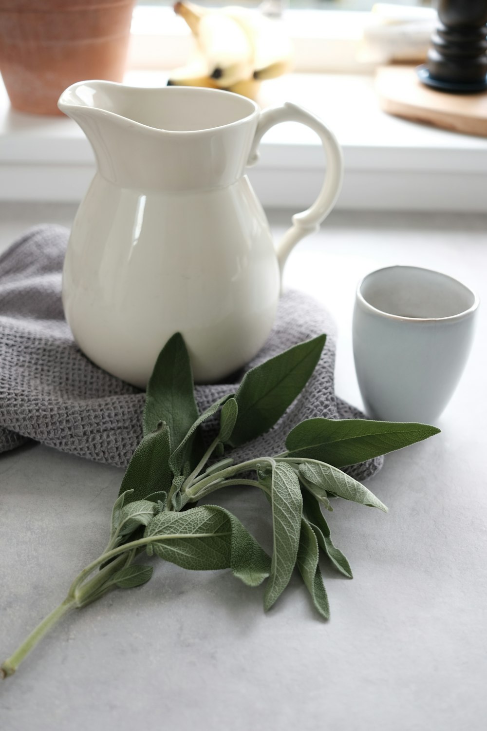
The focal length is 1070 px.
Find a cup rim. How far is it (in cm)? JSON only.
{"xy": [416, 319], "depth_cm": 67.2}
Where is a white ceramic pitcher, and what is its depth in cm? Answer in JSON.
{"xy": [177, 228], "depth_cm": 67.4}
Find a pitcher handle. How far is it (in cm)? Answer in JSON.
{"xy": [329, 181], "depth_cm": 74.6}
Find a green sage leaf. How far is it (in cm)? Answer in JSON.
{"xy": [352, 438], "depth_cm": 63.1}
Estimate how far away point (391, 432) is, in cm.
62.3
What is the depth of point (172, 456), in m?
0.639
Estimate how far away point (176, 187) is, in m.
0.667
